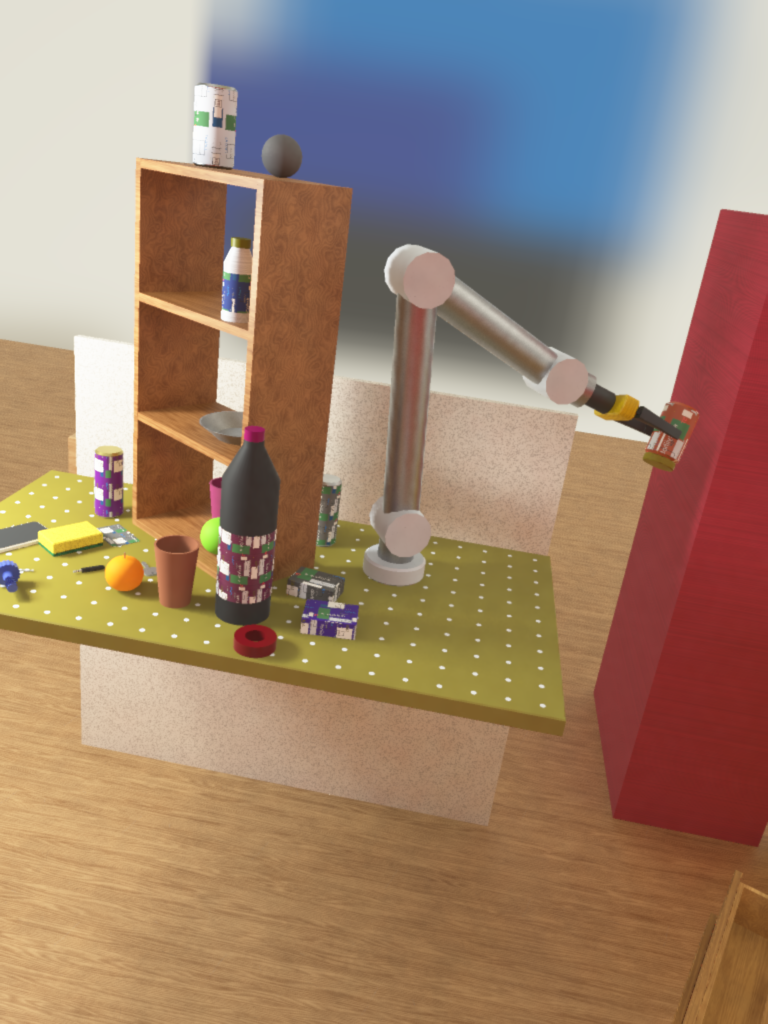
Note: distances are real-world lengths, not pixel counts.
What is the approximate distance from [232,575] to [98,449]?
474 millimetres

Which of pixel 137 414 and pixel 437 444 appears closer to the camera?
pixel 137 414

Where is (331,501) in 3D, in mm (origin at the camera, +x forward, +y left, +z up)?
(1580, 99, 20)

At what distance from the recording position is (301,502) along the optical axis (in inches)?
56.91

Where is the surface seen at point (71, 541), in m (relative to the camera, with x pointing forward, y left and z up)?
(1.460, 0.545, -0.051)

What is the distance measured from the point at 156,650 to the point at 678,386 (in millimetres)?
1678

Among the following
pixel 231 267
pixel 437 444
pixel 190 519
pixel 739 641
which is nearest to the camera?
pixel 231 267

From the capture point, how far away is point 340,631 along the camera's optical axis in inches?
51.73

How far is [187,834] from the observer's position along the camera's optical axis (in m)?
2.00

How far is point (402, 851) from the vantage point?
80.26 inches

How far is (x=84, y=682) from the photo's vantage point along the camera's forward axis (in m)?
2.17

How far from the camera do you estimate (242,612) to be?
130.9 centimetres

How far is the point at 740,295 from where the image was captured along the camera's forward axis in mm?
1889

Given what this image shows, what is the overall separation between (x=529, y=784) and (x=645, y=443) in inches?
151.67

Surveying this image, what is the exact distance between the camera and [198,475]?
1668 mm

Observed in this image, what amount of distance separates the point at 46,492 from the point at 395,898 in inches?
46.50

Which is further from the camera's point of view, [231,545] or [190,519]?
[190,519]

